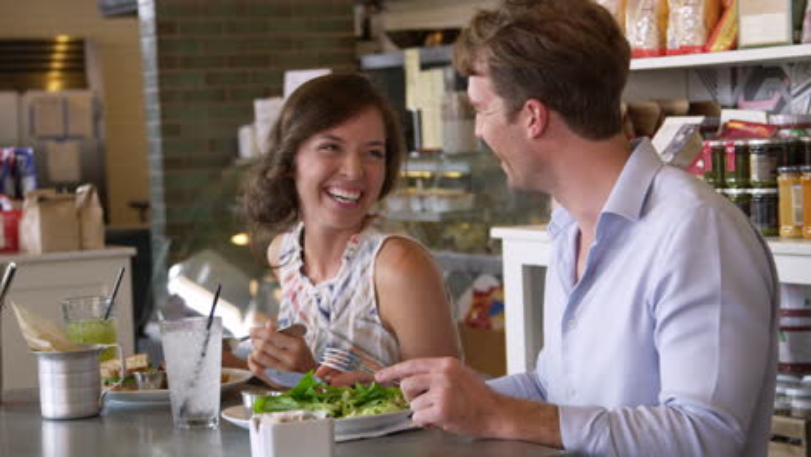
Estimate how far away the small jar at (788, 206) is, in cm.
303.3
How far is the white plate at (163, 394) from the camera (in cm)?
225.6
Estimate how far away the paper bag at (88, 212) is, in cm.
531.6
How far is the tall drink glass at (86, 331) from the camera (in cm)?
239.3
